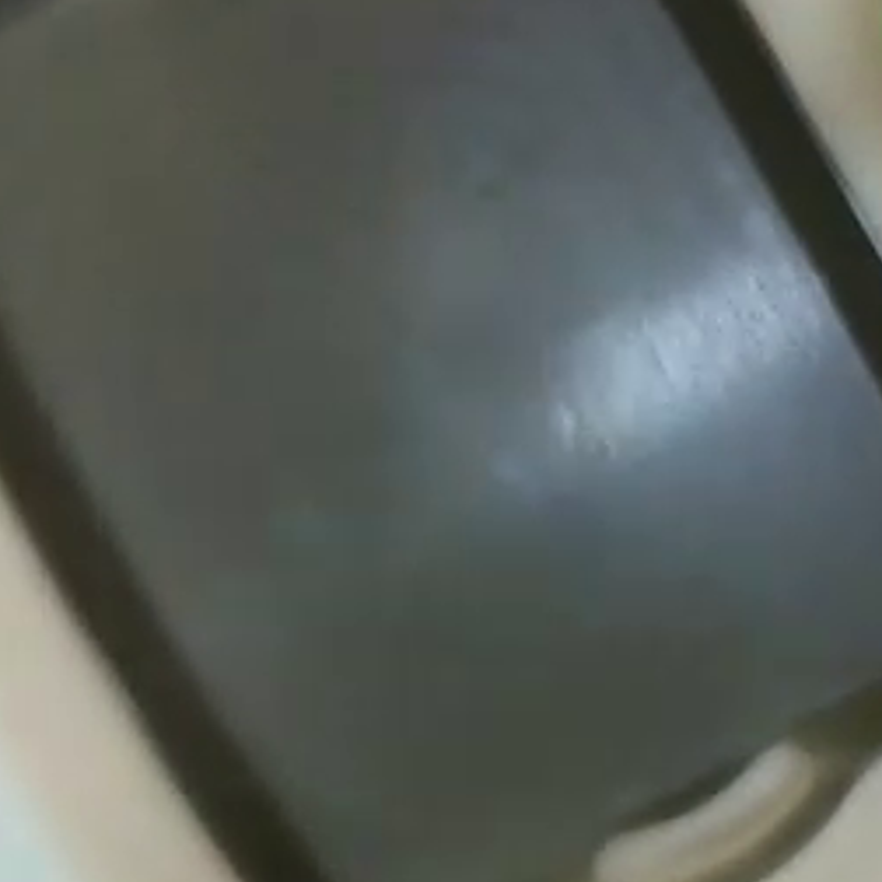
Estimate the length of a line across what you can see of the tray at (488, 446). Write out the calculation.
Physical span ~ 29.0 cm
Opposite edges: (45, 559), (810, 133)
Span in the image = sqrt((810 - 45)**2 + (559 - 133)**2) = 876 px
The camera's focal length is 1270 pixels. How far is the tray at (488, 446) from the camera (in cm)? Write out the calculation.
Distance from the camera = focal length * physical span / span in the image = 1270 * 29.0 / 876 = 42.0 cm
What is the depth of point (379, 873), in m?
0.415
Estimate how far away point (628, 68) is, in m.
0.402
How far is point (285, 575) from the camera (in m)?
0.402
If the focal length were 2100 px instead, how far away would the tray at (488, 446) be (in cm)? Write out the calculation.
Distance from the camera = focal length * physical span / span in the image = 2100 * 29.0 / 876 = 69.5 cm
